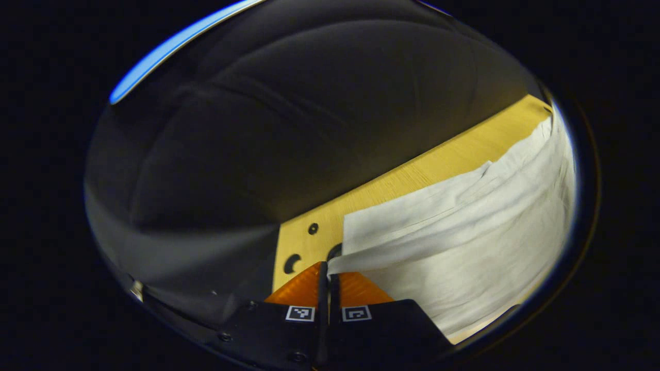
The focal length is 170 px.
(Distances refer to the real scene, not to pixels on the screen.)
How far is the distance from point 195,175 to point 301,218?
195 millimetres

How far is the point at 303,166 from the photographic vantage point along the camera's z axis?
19.1cm

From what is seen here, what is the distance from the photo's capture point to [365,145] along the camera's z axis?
18.4cm

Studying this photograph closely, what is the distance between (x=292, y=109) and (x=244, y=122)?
0.150ft

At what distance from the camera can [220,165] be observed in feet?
0.50

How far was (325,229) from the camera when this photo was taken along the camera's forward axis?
0.24m

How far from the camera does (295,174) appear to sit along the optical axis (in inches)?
7.80

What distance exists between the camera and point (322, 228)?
9.75 inches

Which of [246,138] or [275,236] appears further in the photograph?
[275,236]

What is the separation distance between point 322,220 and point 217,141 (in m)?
0.20

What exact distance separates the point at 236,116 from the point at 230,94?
2.5 cm

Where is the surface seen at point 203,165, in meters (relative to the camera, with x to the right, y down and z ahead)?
(-0.142, -0.028, 0.144)

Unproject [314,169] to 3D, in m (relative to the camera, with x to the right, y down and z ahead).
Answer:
(-0.018, -0.025, 0.200)

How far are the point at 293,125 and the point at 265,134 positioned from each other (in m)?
0.03

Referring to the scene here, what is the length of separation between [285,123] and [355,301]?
6.46 inches

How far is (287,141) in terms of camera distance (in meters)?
0.16

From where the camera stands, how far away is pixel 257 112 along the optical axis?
0.12 m

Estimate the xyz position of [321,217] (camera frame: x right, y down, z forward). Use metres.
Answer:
(-0.013, 0.055, 0.264)

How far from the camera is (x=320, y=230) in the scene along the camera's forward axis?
24.8 cm

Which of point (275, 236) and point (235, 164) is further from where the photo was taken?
point (275, 236)
